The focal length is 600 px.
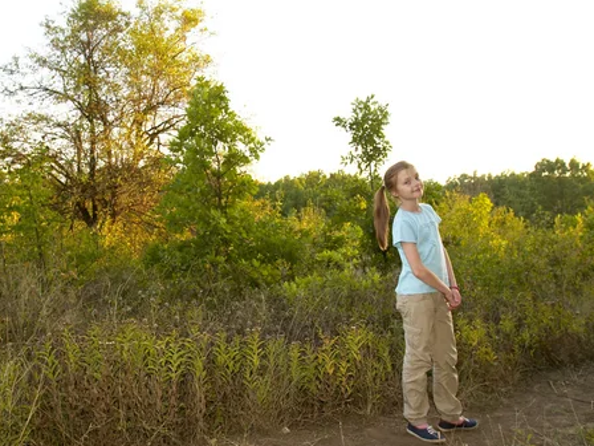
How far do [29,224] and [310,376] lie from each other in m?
4.53

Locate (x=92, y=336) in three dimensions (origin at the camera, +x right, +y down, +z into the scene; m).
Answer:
(-1.51, 0.84, 4.36)

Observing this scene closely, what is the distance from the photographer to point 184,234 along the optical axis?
7.82 m

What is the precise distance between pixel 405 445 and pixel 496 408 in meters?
1.26

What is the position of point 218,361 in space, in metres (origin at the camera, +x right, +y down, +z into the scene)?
(-0.59, 1.04, 4.49)

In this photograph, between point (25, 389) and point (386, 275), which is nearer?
point (25, 389)

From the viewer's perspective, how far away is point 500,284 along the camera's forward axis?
7316 mm

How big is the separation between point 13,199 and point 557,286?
24.2 ft

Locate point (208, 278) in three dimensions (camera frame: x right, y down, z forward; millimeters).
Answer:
(-1002, 624, 6756)

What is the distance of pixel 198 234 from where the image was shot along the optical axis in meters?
6.94

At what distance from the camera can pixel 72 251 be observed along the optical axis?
26.5 ft

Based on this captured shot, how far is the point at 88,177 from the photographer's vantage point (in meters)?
15.9

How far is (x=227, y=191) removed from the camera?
7083 millimetres

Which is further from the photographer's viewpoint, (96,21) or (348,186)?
(96,21)

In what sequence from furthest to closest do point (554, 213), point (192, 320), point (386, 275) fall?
point (554, 213) > point (386, 275) > point (192, 320)

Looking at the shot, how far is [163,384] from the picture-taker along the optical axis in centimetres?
422

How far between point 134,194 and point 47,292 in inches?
400

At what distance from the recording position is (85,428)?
159 inches

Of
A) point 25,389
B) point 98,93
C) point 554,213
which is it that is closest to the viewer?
point 25,389

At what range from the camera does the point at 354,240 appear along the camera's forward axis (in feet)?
23.4

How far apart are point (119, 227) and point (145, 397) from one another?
451 inches

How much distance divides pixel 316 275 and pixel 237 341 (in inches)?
80.6

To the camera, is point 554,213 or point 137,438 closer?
point 137,438
